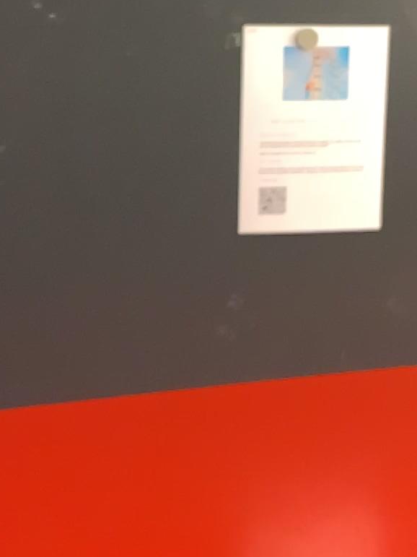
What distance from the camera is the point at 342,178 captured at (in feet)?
5.43

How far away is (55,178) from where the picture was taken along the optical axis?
5.23 feet

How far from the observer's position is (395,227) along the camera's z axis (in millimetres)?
1696

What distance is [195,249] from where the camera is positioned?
1.66 m

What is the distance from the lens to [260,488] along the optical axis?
1452 millimetres

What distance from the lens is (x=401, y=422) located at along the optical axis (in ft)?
5.25

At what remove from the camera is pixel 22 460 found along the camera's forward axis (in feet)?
5.05

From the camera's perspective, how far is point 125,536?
4.48ft

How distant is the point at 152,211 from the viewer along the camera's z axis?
1.63 meters
